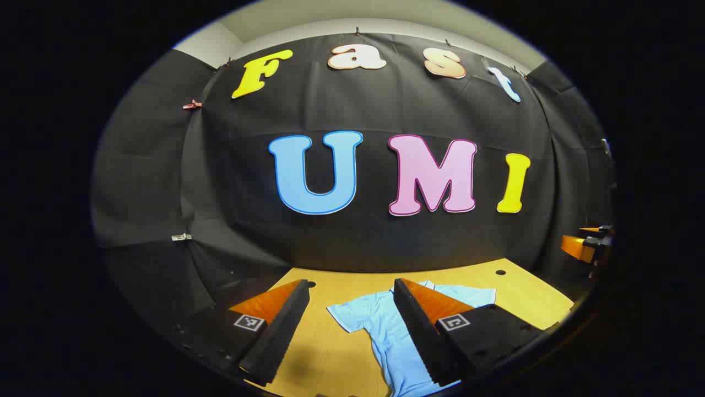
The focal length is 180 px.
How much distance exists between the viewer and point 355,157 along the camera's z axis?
1.907 feet

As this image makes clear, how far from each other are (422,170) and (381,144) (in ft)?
0.569

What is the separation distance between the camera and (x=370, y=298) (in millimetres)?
532

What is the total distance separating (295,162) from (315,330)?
2.027 ft

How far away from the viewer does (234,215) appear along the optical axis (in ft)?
2.092

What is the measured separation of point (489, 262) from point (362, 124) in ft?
3.006

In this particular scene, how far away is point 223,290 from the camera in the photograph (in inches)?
20.91

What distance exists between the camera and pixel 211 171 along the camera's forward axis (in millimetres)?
597

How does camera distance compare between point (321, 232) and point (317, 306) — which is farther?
point (321, 232)

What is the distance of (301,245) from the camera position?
689 millimetres

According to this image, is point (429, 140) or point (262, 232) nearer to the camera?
point (429, 140)

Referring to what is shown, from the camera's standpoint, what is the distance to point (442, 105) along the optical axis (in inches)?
20.31

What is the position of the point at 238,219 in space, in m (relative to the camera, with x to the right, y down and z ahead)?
(-0.480, 0.085, 0.642)

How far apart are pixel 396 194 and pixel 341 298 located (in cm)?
46.0

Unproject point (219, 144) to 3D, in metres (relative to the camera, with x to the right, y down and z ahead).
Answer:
(-0.595, -0.295, 0.594)

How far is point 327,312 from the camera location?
1.475 ft

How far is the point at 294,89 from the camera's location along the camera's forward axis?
57.1 cm

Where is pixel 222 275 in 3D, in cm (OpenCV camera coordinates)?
(-56.6, 36.7, 55.6)

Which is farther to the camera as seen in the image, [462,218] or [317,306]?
[462,218]

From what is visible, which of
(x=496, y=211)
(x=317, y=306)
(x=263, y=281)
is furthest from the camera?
(x=263, y=281)

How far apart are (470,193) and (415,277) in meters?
0.441

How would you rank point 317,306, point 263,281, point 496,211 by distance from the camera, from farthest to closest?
point 263,281
point 496,211
point 317,306

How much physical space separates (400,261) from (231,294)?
0.773 meters
